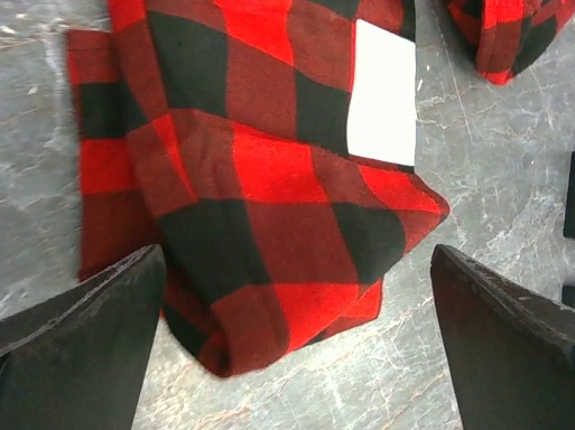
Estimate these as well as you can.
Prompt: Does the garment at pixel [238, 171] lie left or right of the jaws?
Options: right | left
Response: left

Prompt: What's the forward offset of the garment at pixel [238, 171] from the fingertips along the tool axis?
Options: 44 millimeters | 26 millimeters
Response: 44 millimeters

